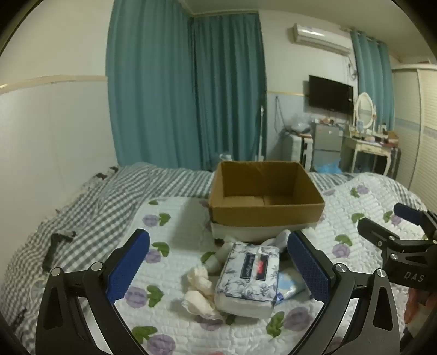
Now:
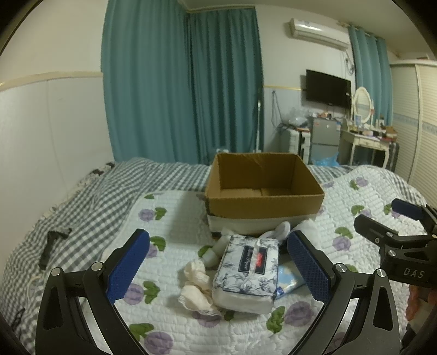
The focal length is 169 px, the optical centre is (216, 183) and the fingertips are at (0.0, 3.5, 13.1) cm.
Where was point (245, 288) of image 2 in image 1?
[247, 294]
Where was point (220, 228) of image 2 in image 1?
[223, 236]
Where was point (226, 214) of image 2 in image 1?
[228, 222]
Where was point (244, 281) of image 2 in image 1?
[245, 287]
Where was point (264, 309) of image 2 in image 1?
[264, 314]
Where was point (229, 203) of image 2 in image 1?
[232, 211]
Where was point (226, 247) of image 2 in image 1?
[228, 254]
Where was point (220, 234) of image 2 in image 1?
[222, 241]
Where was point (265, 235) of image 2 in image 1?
[266, 243]
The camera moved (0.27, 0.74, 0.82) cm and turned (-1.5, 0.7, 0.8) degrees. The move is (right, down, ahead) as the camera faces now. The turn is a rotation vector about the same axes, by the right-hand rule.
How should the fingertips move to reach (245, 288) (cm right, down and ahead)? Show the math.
Match in image 1: (247, 294)
Lens distortion: too large to triangulate
Depth ~ 17.6 cm
Right of the camera ~ 3.6 cm
Down from the camera ~ 12.9 cm
From the fingertips = (right, down, depth) - fingertips = (3.6, 12.9, 17.6) - (0.0, 3.5, 13.1) = (3.6, 9.4, 4.5) cm
Is that point where the fingertips would close? no
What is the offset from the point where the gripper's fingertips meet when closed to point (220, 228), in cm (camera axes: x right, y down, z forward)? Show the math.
Match in image 1: (223, 236)
Lens distortion: small
Corrected for the turn = (223, 236) rotated by (1.5, -0.7, -0.8) degrees = (222, 231)
Shift in y = 231 - 228 = 3 px, too small to triangulate
Depth ~ 30.6 cm
Right of the camera ~ 0.8 cm
Down from the camera ~ 8.4 cm
From the fingertips = (right, down, depth) - fingertips = (0.8, 8.4, 30.6) - (0.0, 3.5, 13.1) = (0.8, 4.9, 17.5) cm
Is that point where the fingertips would close? no
